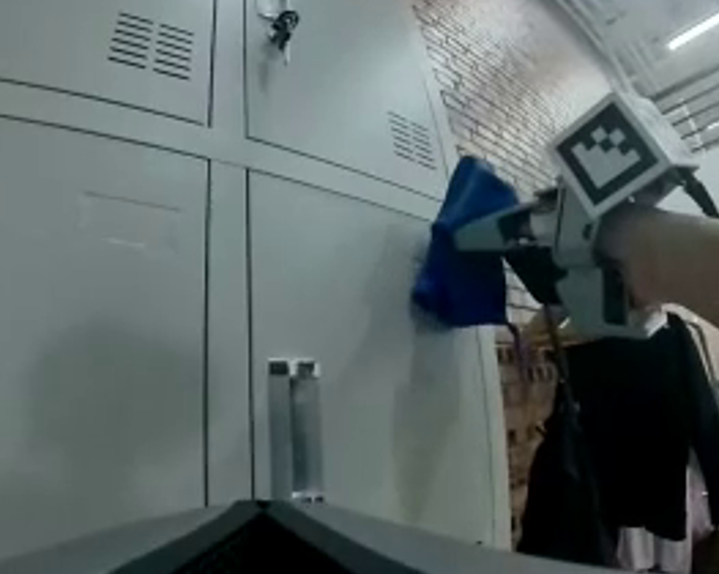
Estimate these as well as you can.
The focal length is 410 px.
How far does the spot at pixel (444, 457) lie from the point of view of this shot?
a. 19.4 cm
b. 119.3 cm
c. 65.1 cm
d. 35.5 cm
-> d.
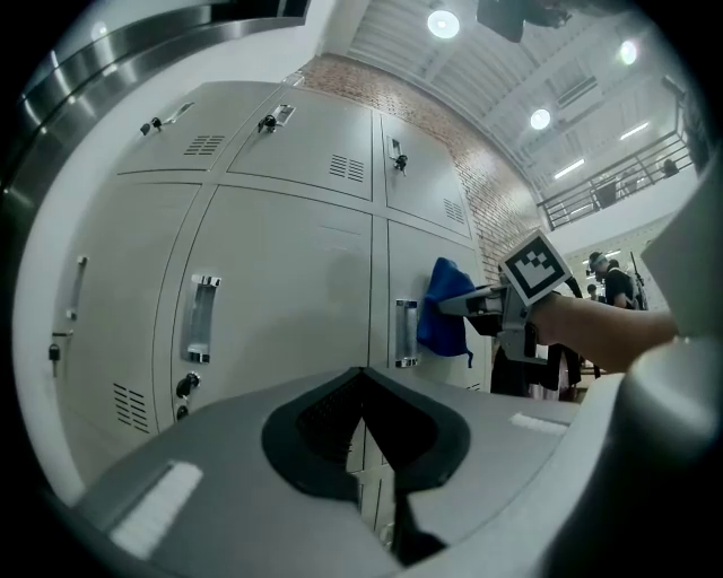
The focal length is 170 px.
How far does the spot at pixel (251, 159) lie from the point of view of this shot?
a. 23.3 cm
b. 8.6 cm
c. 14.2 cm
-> a.
